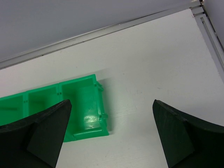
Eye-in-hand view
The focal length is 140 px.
Guess how far the green three-compartment tray at pixel 43,99 is from the lens. A rough figure will do.
49 cm.
Say whether the green three-compartment tray at pixel 43,99 is left of the gripper.
Yes.
